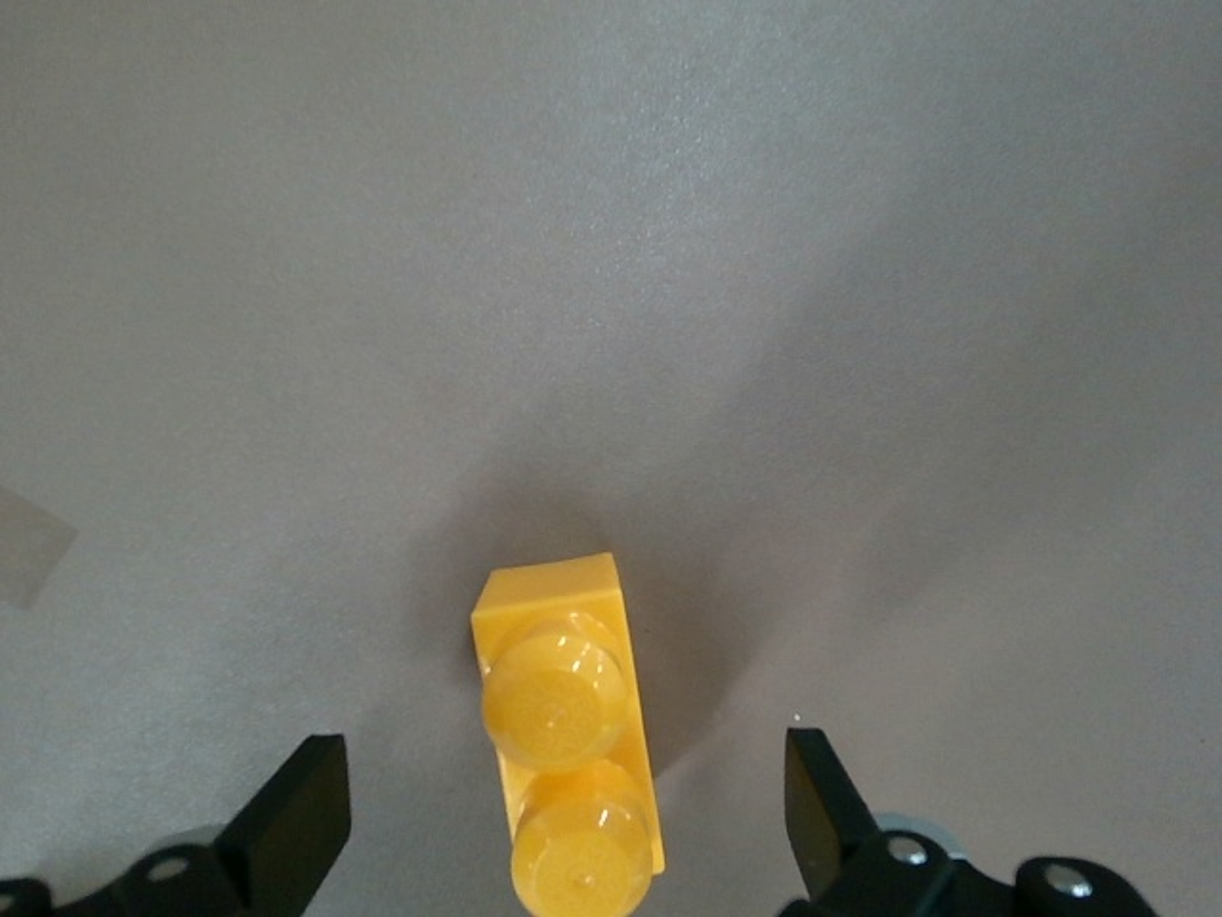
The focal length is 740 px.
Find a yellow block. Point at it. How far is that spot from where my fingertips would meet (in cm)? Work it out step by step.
Where the fingertips would meet: at (570, 746), depth ≈ 16.4 cm
Yellow block: at (548, 621), depth ≈ 15.1 cm
Forward = object depth - fingertip depth = 15.1 - 16.4 = -1.3 cm
Right of the fingertips ≈ -0.4 cm
Down from the fingertips ≈ -3.1 cm
Distance = sqrt(forward^2 + right^2 + down^2) = sqrt((-1.3)^2 + (-0.4)^2 + (-3.1)^2) = 3.4 cm
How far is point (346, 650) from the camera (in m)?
0.184
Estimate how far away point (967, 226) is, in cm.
18.6
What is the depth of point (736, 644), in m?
0.190
